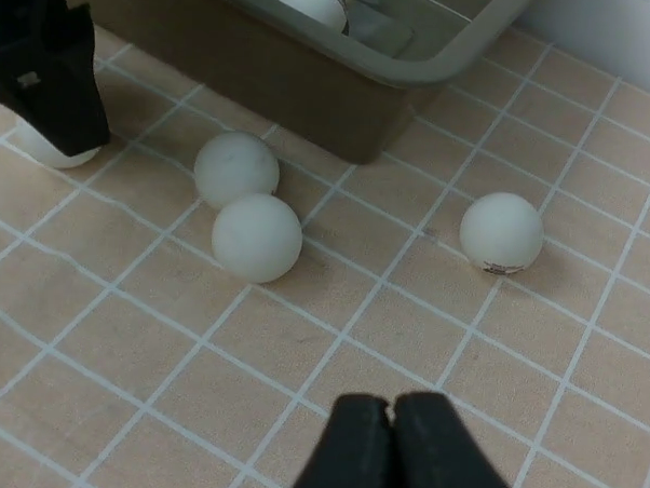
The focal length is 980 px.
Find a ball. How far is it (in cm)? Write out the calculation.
Location: (499, 228)
Edge pixels: (460, 233), (542, 233)
Size in pixels = 542 − 460 = 82 px
True size ≈ 3.8 cm
Distance from the camera = focal length × true size / size in pixels = 980 × 3.8 / 82 = 45.4 cm
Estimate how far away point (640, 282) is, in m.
0.498
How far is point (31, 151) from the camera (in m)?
0.463
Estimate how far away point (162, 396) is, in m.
0.397
